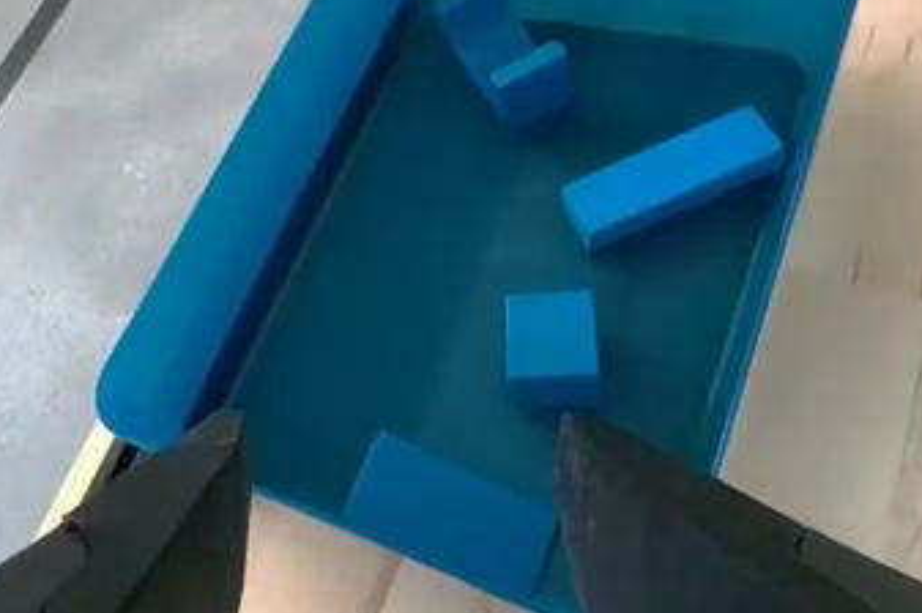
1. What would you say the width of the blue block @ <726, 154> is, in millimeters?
approx. 26 mm
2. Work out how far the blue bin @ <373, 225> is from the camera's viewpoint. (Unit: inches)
approx. 14.3 in
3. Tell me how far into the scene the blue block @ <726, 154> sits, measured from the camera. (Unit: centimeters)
approx. 31.4 cm
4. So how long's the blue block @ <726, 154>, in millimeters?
approx. 76 mm
